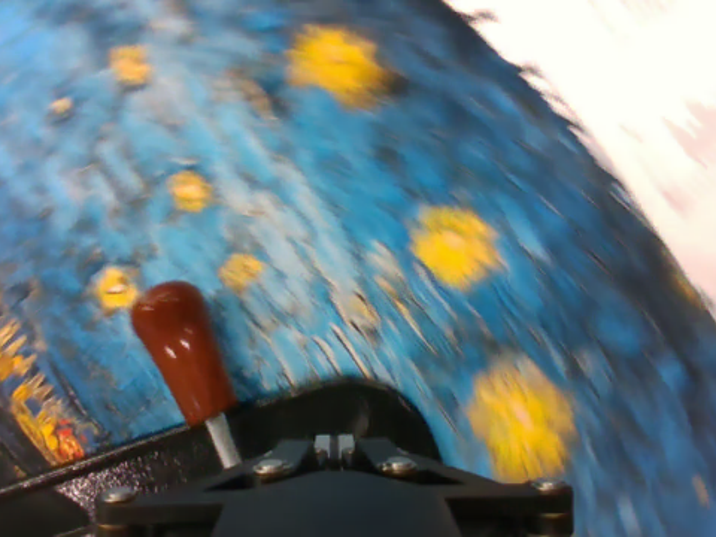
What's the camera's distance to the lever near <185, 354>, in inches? Around 13.8 in.
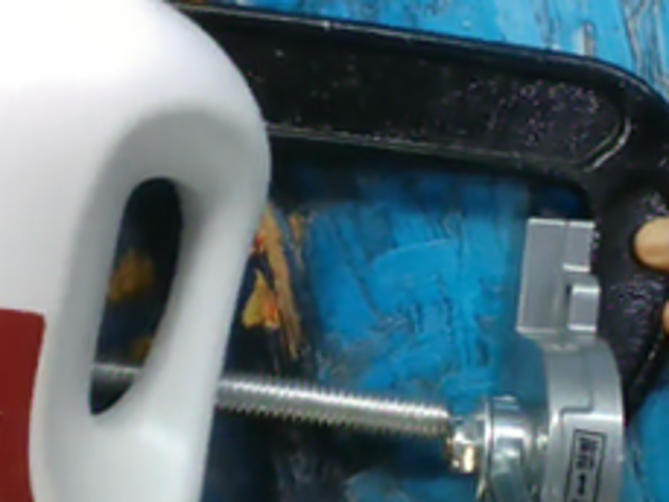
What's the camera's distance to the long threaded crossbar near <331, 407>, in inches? Around 16.5 in.
